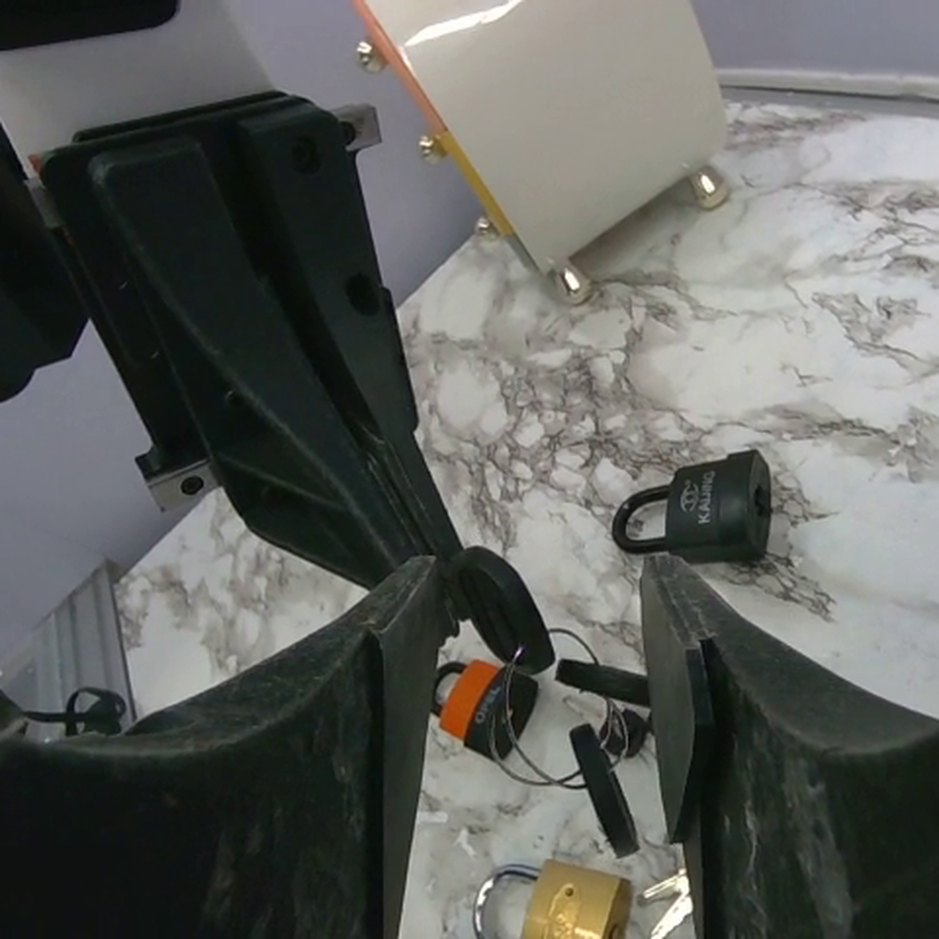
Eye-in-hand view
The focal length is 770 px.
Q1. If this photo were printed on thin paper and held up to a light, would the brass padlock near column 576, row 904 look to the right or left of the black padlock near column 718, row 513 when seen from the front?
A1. left

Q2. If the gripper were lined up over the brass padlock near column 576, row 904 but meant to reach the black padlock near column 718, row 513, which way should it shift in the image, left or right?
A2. right

